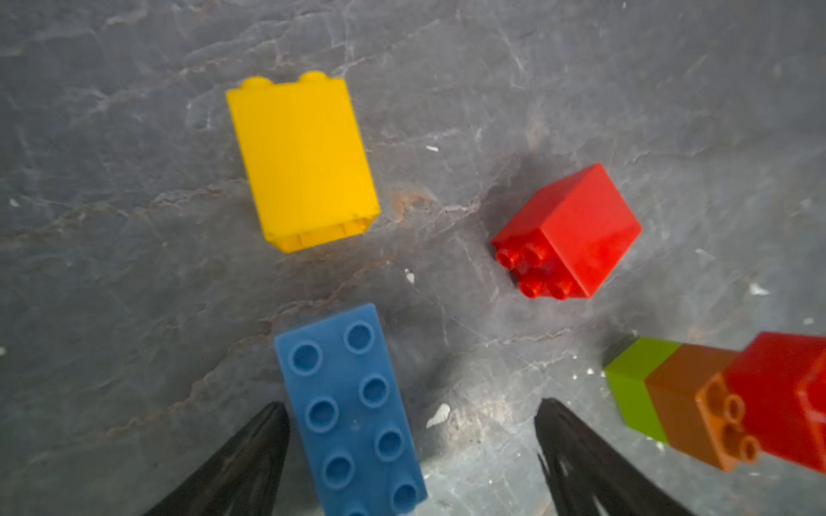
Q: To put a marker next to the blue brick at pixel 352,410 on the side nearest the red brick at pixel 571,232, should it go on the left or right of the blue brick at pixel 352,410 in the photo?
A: Right.
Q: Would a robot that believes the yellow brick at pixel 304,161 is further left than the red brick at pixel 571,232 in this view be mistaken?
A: No.
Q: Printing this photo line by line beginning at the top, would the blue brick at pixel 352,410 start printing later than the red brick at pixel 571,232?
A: Yes.
